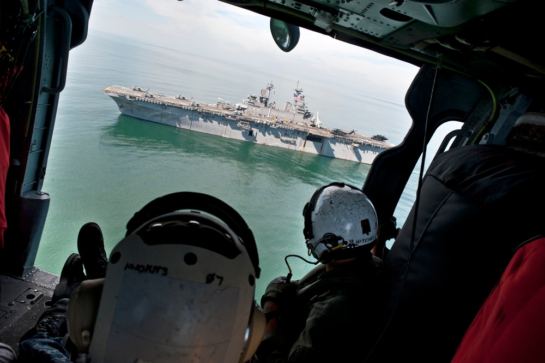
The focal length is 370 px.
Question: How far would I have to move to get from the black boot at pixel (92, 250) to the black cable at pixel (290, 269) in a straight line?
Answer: approx 0.89 meters

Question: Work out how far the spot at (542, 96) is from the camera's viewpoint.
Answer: Approximately 1.49 meters.

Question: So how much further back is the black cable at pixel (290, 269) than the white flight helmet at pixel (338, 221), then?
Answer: By about 0.19 meters.

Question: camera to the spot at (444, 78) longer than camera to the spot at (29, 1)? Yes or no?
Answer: yes

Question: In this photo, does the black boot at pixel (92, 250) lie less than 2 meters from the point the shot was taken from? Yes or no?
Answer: yes

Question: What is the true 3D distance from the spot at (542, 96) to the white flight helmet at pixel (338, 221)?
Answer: Best guess: 1.05 meters.

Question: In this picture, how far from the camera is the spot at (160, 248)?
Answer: Its depth is about 0.67 meters.

